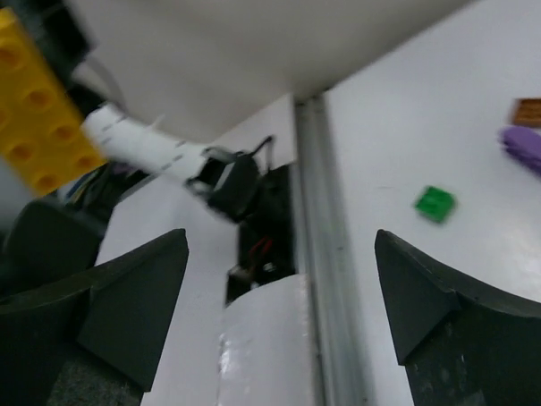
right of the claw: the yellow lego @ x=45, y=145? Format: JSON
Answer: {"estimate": false}
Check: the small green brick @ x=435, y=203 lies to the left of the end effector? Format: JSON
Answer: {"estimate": false}
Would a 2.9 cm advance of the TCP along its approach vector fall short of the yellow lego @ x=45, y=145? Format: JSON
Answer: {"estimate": false}
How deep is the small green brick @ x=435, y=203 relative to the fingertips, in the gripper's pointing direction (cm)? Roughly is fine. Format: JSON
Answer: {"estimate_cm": 16}
